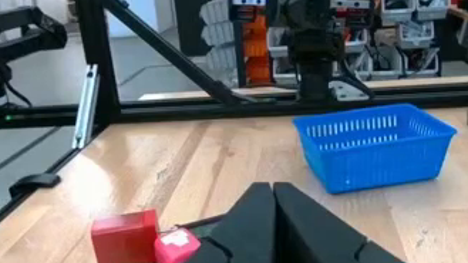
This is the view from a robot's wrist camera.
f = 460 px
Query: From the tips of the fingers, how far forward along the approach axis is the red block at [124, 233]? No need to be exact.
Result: 23 centimetres
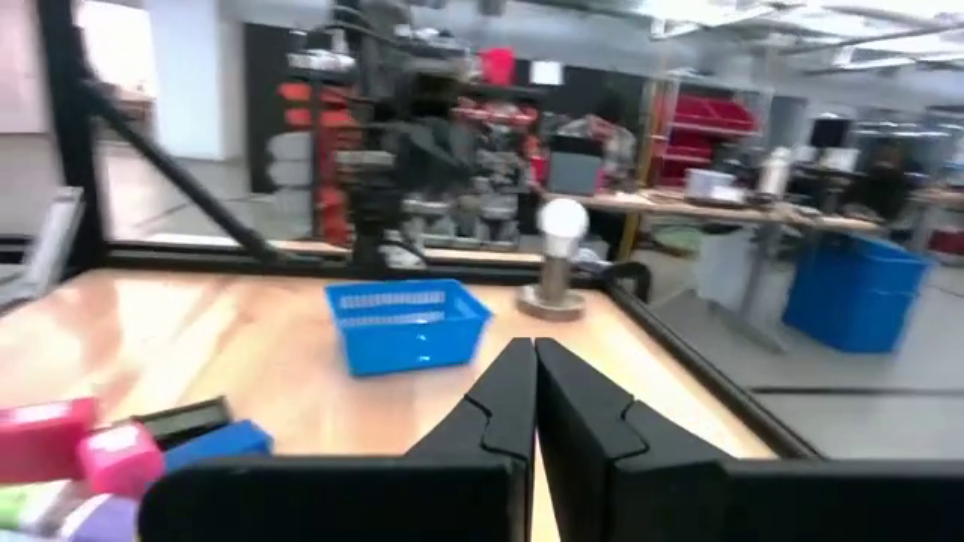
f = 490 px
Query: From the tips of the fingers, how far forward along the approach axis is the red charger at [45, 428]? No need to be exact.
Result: 14 centimetres
